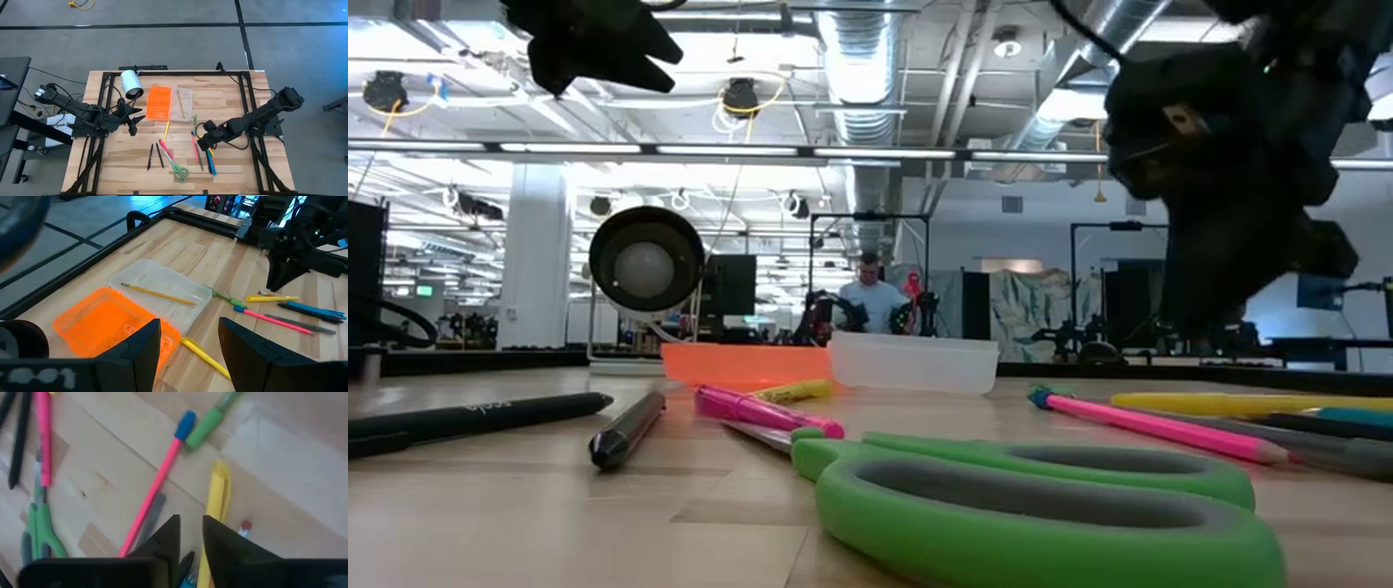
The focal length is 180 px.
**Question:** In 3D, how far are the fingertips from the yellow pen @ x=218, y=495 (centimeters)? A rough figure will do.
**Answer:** About 4 cm.

